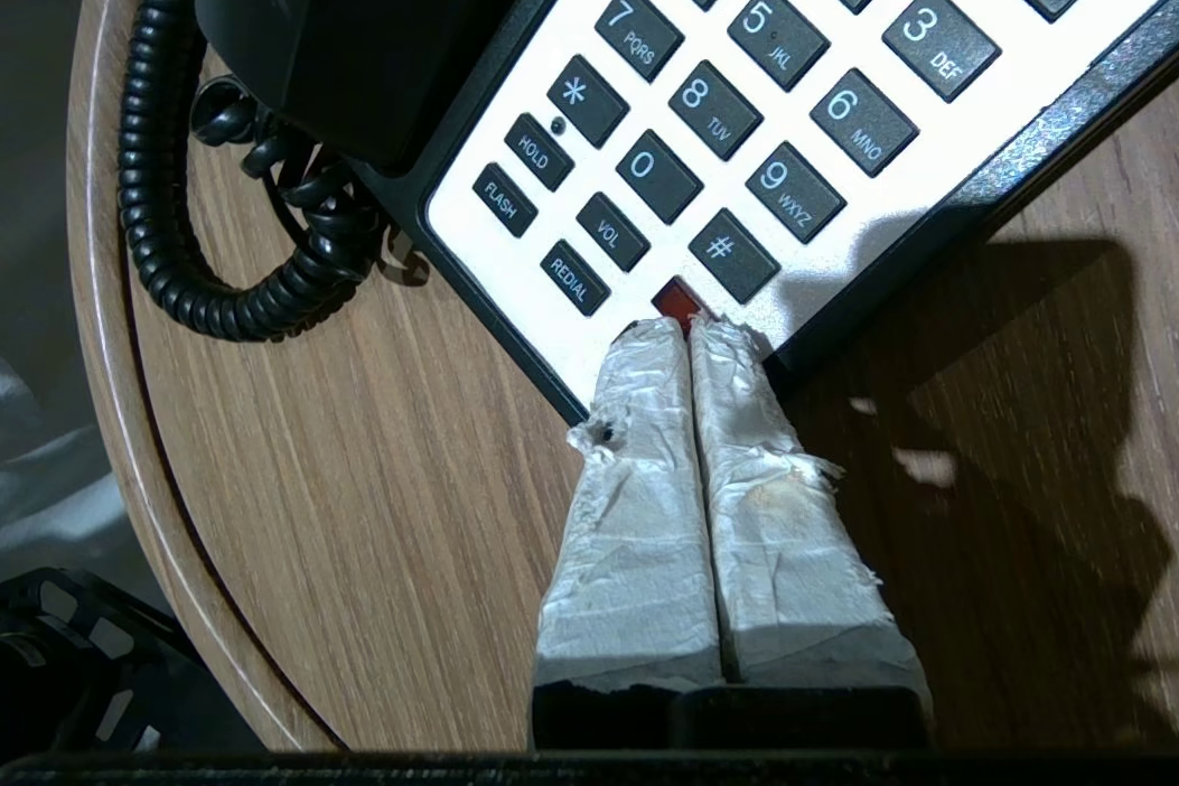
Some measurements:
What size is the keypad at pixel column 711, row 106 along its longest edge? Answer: about 1.5 centimetres
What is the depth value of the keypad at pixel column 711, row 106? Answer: about 12.9 centimetres
